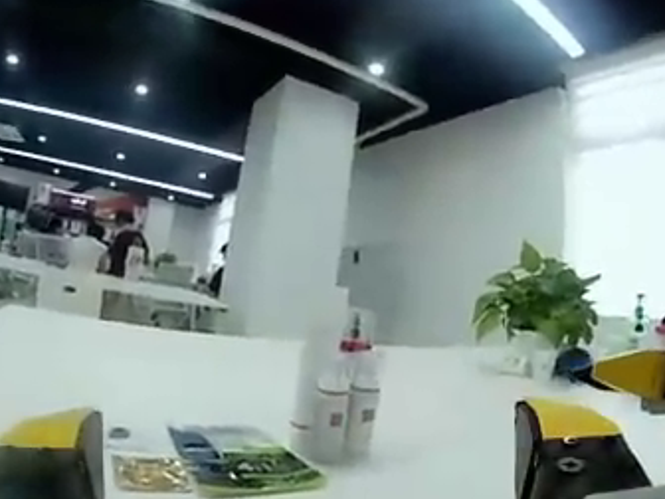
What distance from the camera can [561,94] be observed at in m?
2.58

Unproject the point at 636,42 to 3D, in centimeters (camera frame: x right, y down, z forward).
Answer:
(213.9, -135.9, 206.3)

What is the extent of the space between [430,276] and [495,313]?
6.903 ft

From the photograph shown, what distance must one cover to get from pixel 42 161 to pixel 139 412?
243.77 inches

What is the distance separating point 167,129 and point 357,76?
2.63 m

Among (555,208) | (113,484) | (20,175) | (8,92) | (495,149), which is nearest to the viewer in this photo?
(113,484)

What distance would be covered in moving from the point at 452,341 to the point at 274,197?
1.72m

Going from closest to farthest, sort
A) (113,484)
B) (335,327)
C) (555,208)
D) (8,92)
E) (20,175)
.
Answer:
(113,484) < (335,327) < (555,208) < (8,92) < (20,175)

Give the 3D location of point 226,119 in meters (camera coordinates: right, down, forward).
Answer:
(-1.144, -1.404, 4.308)

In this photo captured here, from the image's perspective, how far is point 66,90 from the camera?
371.0 cm

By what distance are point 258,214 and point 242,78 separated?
1340 mm

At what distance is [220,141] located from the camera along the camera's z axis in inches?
189.86

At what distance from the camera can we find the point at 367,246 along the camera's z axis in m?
4.07

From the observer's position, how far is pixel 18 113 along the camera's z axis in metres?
4.12

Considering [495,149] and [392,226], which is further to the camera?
[392,226]

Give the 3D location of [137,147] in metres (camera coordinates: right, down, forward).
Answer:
(-2.545, -1.315, 4.956)

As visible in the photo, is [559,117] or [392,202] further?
[392,202]

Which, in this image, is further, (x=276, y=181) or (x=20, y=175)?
(x=20, y=175)

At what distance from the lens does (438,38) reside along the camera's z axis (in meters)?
2.62

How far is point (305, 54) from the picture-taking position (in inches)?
116.09

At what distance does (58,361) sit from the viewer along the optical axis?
0.51 m

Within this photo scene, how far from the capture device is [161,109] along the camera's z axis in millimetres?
4150

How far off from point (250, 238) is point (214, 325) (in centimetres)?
86.0
